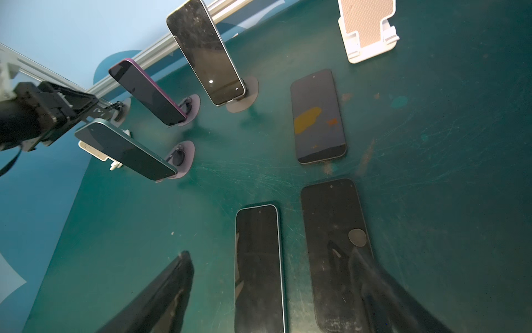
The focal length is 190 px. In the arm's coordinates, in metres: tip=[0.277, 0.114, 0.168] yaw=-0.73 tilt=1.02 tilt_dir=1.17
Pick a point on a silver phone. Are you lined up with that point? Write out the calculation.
Silver phone: pixel (98, 133)
Where the gripper would land if lowered vertically: (326, 255)
Error right in the image ≈ -0.278 m
Error up in the image ≈ 0.152 m
Image right, in the arm's axes = (cos(yaw), sin(yaw)) = (cos(-0.73), sin(-0.73)) = (0.745, -0.667)
Image up, in the arm's axes = (-sin(yaw), cos(yaw)) = (0.667, 0.745)
Move = error right * image right + error up * image up = -0.278 * (0.745, -0.667) + 0.152 * (0.667, 0.745) = (-0.106, 0.299) m
Goal = tip + move = (0.277, 0.114) + (-0.106, 0.299) = (0.171, 0.413) m
Length of the move = sqrt((-0.106)^2 + 0.299^2) = 0.317 m
Lined up (within 0.02 m)? 0.317 >= 0.02, so no
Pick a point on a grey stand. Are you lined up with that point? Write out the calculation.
Grey stand: pixel (239, 105)
Where the gripper would land if lowered vertically: (326, 255)
Error right in the image ≈ -0.139 m
Error up in the image ≈ 0.259 m
Image right, in the arm's axes = (cos(yaw), sin(yaw)) = (cos(-0.73), sin(-0.73)) = (0.745, -0.667)
Image up, in the arm's axes = (-sin(yaw), cos(yaw)) = (0.667, 0.745)
Move = error right * image right + error up * image up = -0.139 * (0.745, -0.667) + 0.259 * (0.667, 0.745) = (0.069, 0.286) m
Goal = tip + move = (0.277, 0.114) + (0.069, 0.286) = (0.346, 0.400) m
Length of the move = sqrt(0.069^2 + 0.286^2) = 0.294 m
Lined up (within 0.02 m)? 0.294 >= 0.02, so no
